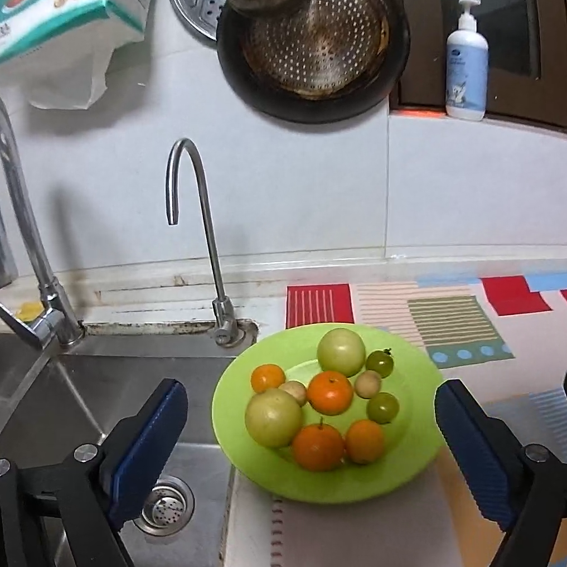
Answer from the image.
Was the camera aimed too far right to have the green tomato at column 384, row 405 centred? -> no
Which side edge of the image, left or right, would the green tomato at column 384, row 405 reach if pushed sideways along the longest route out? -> left
